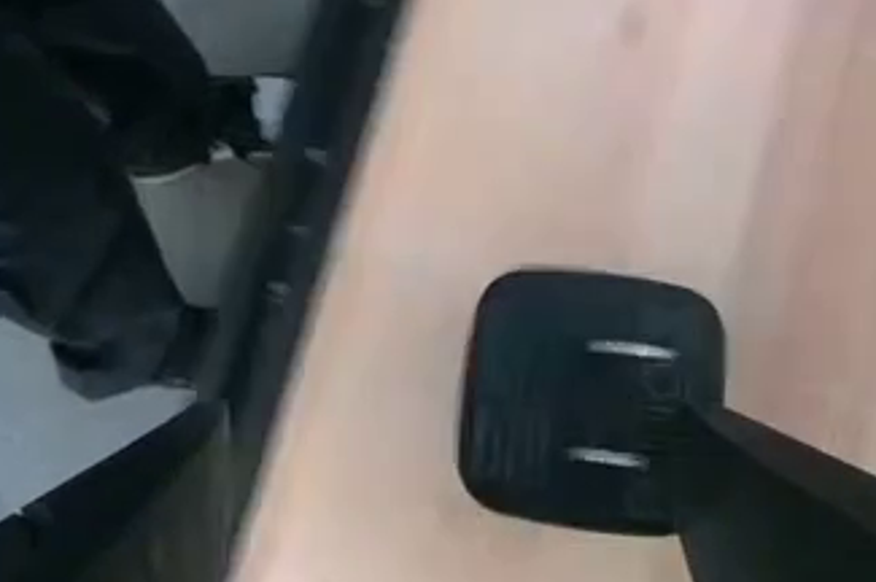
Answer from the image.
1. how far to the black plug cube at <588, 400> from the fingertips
17 millimetres.
